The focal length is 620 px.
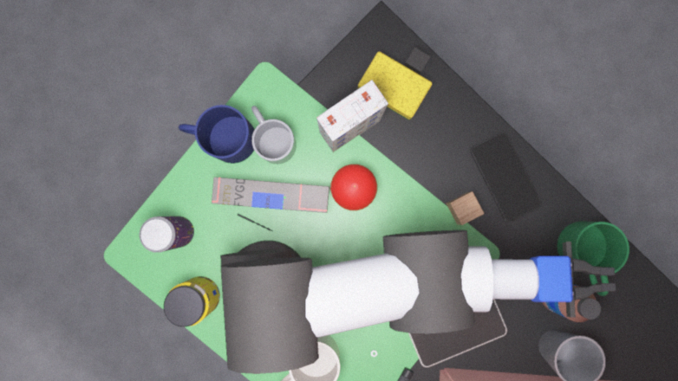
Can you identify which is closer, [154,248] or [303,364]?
[303,364]

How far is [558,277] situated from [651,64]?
1.216 metres

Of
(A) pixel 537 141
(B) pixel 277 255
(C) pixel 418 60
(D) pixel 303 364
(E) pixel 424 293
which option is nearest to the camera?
(D) pixel 303 364

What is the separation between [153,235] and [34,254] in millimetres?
951

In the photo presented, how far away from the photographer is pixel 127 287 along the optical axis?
65.97 inches

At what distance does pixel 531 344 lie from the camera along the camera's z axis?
1.042m

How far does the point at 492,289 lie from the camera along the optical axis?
0.724m

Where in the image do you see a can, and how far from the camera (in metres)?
(166,233), 0.911 metres

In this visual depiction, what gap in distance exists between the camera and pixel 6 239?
1.678 metres

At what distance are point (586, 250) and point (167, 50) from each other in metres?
1.201

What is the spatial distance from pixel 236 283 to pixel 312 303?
0.086 m

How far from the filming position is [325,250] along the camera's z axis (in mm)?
1045

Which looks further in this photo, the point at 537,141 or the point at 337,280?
the point at 537,141

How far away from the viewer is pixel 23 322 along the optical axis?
5.482ft

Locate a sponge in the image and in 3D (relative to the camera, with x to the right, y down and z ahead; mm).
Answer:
(396, 85), at (95, -173, 1021)

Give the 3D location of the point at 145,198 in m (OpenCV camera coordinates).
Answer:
(-0.526, 0.022, 1.684)

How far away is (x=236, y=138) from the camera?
41.20 inches

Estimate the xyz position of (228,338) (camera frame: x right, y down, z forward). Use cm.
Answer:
(-12.0, 16.1, 67.6)

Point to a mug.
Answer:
(596, 246)

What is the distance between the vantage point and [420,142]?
1052mm
